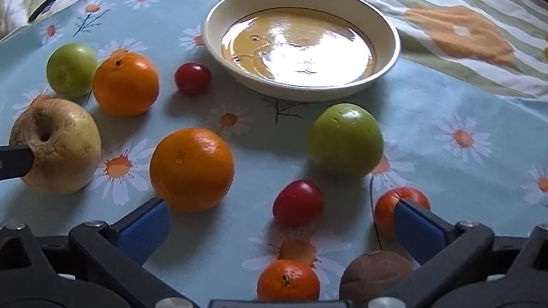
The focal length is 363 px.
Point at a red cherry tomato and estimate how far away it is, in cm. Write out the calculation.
Position in the image: (298, 202)
Edges: (279, 225), (317, 187)
Size in the image = √((317 - 279)² + (225 - 187)²) = 54 px
True size ≈ 3.7 cm
Distance = focal length × true size / size in the image = 363 × 3.7 / 54 = 24.9 cm
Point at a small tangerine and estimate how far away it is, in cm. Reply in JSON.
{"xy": [288, 280], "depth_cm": 18.6}
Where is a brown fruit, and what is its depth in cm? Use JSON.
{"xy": [374, 279], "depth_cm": 18.3}
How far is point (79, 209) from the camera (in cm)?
23.7
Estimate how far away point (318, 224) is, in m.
0.244
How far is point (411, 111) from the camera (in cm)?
32.8
